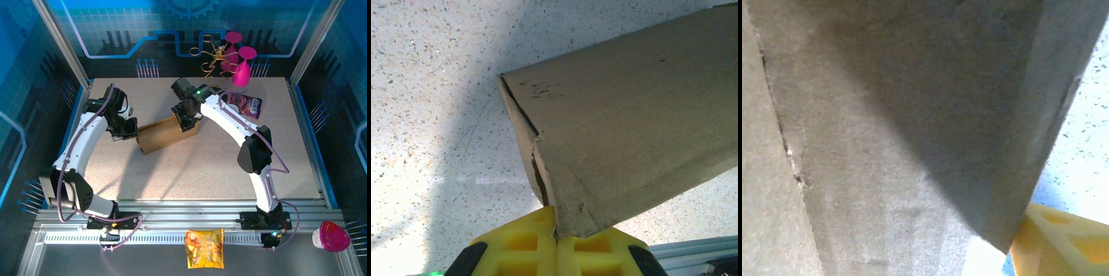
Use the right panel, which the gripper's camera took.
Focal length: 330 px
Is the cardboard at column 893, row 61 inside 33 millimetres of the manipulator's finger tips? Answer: No.
